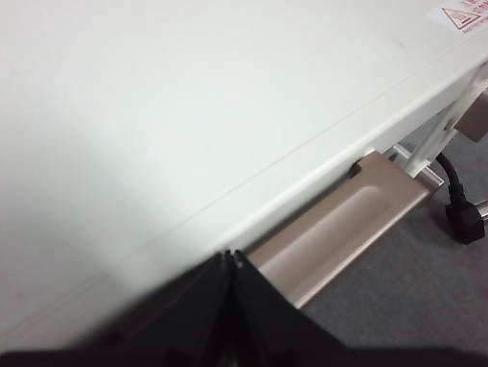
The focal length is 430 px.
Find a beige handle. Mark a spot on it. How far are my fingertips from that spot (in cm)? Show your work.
Where the fingertips would meet: at (234, 282), depth: about 12.3 cm
Beige handle: at (338, 225), depth: about 16.0 cm
Forward = object depth - fingertip depth = 16.0 - 12.3 = 3.7 cm
Right of the fingertips: about 3.9 cm
Down from the fingertips: about -1.2 cm
Total distance = sqrt(forward^2 + right^2 + down^2) = sqrt(3.7^2 + 3.9^2 + (-1.2)^2) = 5.5 cm
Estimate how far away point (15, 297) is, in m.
0.121
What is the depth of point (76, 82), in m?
0.172
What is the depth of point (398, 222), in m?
0.165
